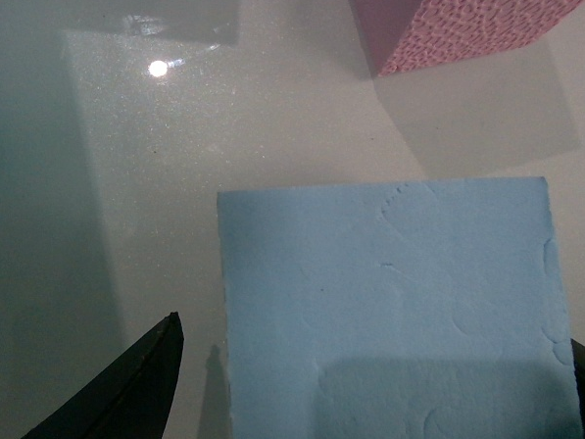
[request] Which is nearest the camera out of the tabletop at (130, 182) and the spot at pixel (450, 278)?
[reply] the spot at pixel (450, 278)
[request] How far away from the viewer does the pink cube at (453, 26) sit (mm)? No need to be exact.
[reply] 111 millimeters
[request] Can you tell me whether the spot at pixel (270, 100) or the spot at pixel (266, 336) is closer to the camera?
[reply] the spot at pixel (266, 336)
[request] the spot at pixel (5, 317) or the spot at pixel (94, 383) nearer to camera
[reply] the spot at pixel (94, 383)
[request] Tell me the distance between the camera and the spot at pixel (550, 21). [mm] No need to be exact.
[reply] 124 millimeters
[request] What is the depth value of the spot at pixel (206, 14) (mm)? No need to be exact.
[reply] 137 millimeters
